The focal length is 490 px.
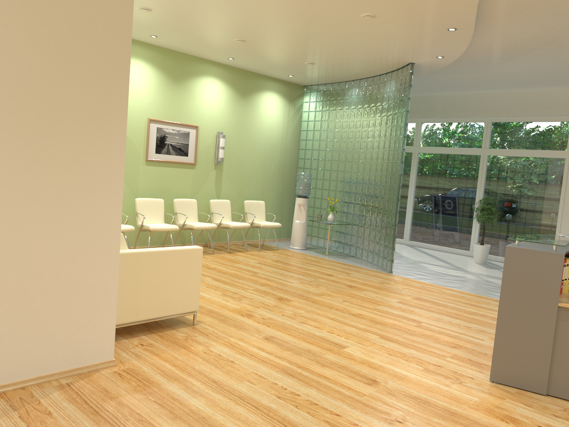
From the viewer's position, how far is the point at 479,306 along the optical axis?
6.30m

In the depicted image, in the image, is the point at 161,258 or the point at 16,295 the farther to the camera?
the point at 161,258

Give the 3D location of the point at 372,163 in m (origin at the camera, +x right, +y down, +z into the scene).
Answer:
(1.59, -0.91, 8.89)

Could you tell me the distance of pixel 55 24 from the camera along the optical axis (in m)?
3.02

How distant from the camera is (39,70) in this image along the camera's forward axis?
9.79ft

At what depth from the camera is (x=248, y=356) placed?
3968mm

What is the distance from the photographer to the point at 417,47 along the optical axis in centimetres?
680

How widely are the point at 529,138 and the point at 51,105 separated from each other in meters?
9.38

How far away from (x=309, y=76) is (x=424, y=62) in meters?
2.51

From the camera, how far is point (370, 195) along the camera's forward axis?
29.2 feet

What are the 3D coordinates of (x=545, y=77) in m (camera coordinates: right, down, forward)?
(4.55, -2.36, 8.57)

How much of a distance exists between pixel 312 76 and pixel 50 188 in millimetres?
7082

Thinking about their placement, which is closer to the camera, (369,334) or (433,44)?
(369,334)

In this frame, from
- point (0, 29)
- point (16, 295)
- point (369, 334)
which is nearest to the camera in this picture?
point (0, 29)

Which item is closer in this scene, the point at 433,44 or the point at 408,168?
the point at 433,44

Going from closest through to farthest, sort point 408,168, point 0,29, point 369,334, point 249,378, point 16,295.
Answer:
1. point 0,29
2. point 16,295
3. point 249,378
4. point 369,334
5. point 408,168

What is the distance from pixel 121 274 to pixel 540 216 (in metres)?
8.61

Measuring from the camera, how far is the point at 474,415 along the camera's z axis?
327 centimetres

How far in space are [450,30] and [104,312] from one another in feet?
16.4

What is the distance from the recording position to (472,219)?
10707mm

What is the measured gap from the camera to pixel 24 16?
9.49 feet

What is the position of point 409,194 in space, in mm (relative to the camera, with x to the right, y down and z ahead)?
(2988, -444, 11751)

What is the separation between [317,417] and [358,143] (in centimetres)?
689
